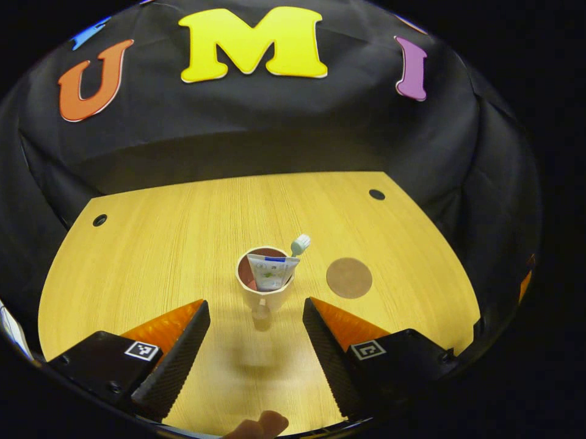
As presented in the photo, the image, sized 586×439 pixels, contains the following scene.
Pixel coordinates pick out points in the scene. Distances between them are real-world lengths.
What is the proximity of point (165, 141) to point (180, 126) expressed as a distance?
0.059 meters

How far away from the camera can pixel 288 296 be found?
0.300 metres

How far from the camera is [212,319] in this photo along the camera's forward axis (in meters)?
0.251

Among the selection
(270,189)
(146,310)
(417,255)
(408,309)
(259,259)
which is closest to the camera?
(259,259)

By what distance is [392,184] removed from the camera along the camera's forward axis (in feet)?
2.086

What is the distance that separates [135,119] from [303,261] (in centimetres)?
55.0

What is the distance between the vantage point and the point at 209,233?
38.7 centimetres

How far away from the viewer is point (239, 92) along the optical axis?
13.63 inches

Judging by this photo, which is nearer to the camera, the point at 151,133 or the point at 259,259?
the point at 259,259

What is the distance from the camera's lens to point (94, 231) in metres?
0.319

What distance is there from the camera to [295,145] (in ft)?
1.609

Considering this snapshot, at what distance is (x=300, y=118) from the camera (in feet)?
1.404

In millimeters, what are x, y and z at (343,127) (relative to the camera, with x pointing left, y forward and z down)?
(-149, 471, -283)

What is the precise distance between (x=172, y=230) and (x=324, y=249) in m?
0.335

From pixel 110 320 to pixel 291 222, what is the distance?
45.0 cm

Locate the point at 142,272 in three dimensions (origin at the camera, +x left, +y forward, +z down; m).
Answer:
(0.286, 0.281, 0.119)

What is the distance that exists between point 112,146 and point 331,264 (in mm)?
635

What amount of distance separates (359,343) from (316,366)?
225 millimetres

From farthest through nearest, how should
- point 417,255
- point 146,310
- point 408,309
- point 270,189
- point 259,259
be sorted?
1. point 270,189
2. point 417,255
3. point 408,309
4. point 146,310
5. point 259,259

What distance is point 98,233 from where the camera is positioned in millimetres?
318

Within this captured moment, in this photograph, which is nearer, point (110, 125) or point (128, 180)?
point (110, 125)

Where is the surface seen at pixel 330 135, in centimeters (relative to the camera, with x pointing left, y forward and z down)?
(-11.1, 48.6, -25.9)

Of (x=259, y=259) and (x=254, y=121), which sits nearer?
(x=259, y=259)
